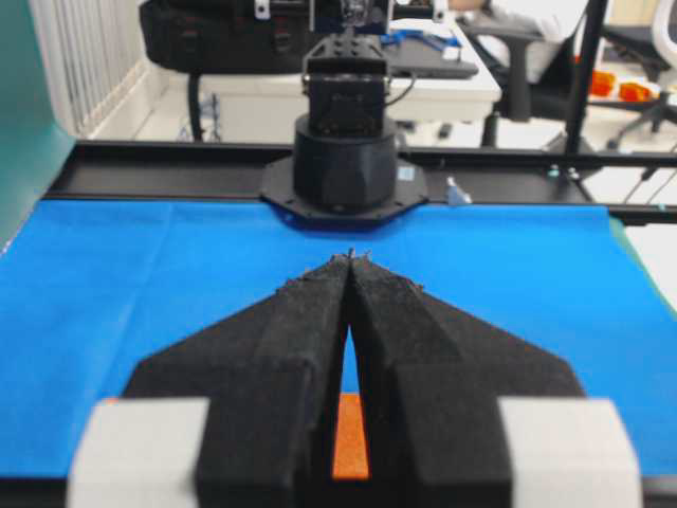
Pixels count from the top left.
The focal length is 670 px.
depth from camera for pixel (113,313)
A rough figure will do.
About 25 inches.

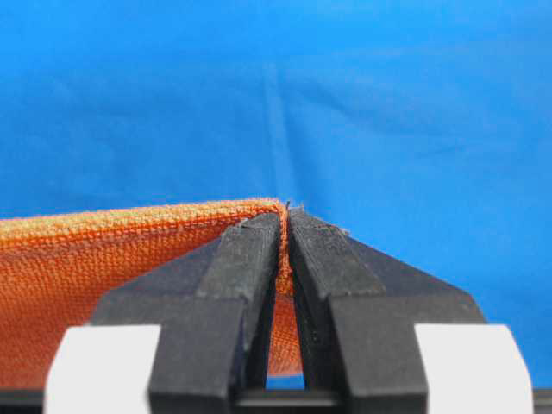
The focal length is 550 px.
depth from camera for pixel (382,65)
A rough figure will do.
About 16 inches.

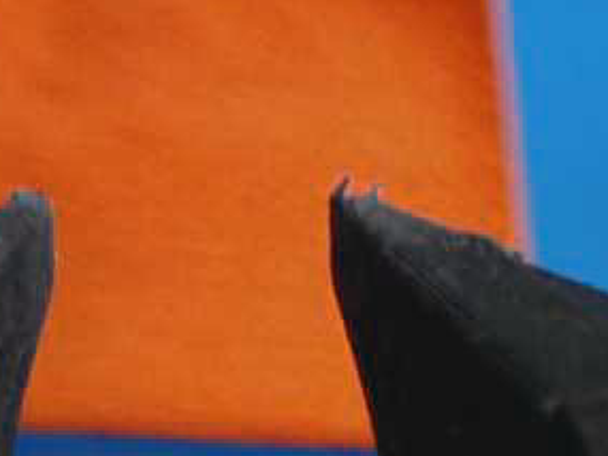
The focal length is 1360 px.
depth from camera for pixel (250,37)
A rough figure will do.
About 16 inches.

